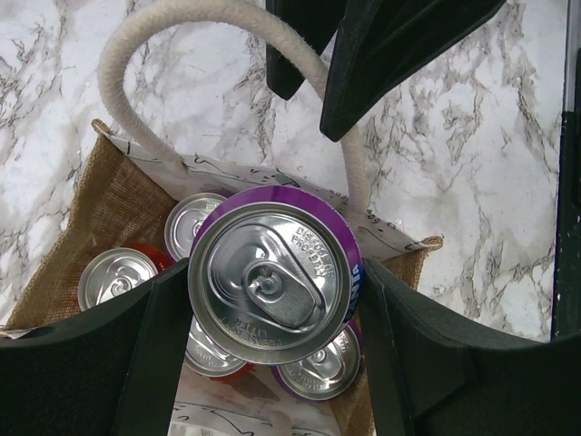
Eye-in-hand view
Operator: which of the spot at (370, 354) and the spot at (105, 228) does the camera see from farther away
Answer in a sentence.
Robot: I'd go with the spot at (105, 228).
Operator: Can you measure the spot at (370, 354) to the spot at (362, 422)? Answer in a sentence.
Robot: I get 0.10 m.
Operator: the depth at the spot at (471, 127)? Tell me briefly.
Robot: Roughly 0.39 m.
Operator: What's the range from the camera to the spot at (362, 422)? Answer in a sentence.
Robot: That's 0.19 m.
Operator: Which has the larger distance to the camera, the spot at (546, 28) or the spot at (230, 349)? Answer in a sentence.
Robot: The farther one is the spot at (546, 28).
Operator: How far away does the spot at (493, 139) sit from the point where this was shot? Tell me briefly.
Robot: Looks like 0.38 m.
